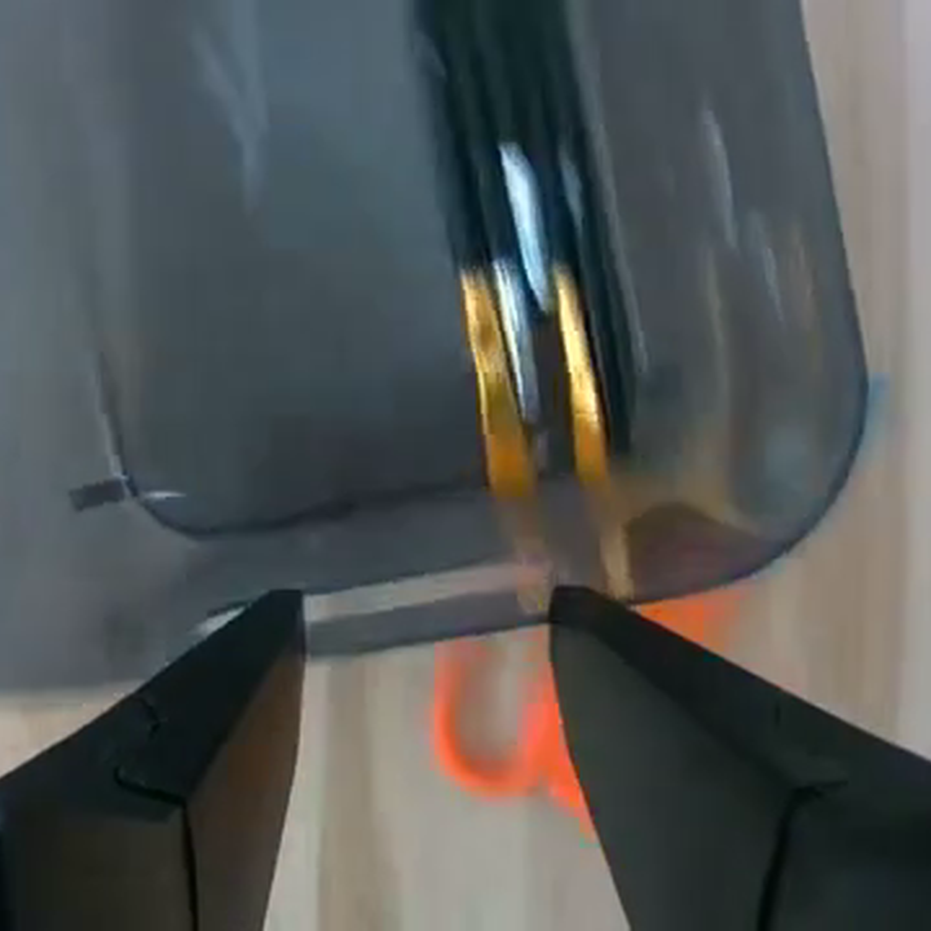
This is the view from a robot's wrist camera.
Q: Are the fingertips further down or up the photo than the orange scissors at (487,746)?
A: Up.
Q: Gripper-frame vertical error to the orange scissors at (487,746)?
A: 66 millimetres down.
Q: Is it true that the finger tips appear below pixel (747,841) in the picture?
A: No.
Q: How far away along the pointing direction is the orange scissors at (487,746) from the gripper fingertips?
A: Approx. 59 millimetres.
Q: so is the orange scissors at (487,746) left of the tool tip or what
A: No.
